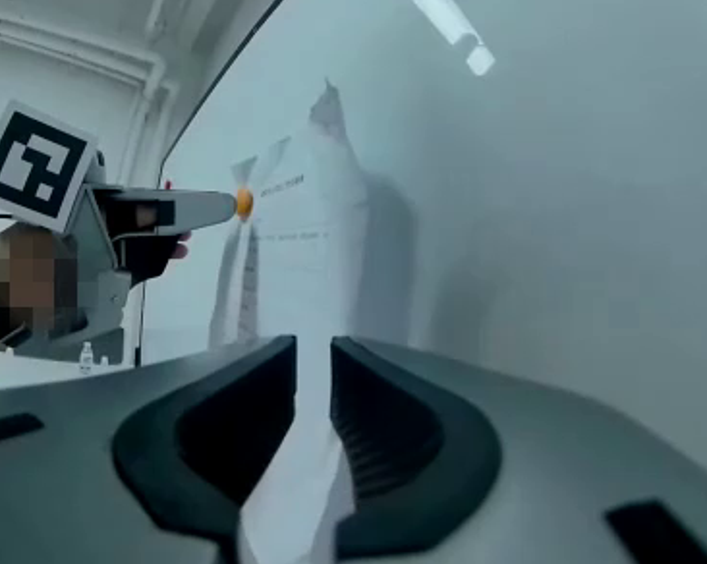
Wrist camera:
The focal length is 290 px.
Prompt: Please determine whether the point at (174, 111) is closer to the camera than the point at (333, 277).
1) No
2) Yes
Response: 1)

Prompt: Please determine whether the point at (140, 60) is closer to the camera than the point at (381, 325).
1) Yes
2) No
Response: 2)

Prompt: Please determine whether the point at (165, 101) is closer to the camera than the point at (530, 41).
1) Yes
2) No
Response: 2)

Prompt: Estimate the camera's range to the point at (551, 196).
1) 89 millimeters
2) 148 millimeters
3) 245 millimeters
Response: 1)

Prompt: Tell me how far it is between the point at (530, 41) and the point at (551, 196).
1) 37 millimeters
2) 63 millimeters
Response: 2)

